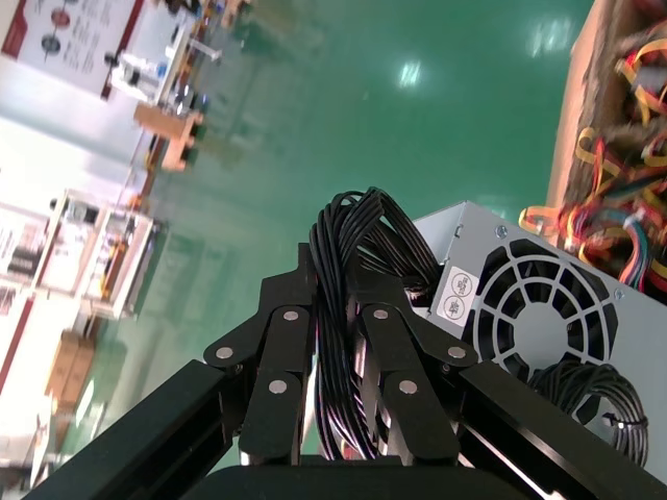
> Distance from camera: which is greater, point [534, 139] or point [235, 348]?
point [534, 139]
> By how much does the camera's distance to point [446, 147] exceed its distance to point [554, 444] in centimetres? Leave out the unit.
196
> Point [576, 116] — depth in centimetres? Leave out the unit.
48
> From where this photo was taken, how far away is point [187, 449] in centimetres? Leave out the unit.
9
